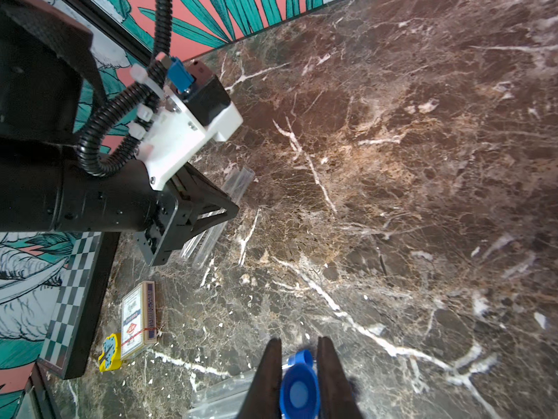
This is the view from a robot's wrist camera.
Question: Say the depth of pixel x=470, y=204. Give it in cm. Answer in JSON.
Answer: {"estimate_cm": 17.4}

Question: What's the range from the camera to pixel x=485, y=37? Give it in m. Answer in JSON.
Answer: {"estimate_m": 0.203}

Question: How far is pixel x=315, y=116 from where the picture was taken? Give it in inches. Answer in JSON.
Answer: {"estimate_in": 11.5}

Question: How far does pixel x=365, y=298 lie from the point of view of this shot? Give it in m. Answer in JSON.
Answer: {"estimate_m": 0.200}

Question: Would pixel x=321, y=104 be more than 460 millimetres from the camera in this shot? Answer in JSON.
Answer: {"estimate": false}

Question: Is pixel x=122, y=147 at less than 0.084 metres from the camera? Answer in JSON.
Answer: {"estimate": false}

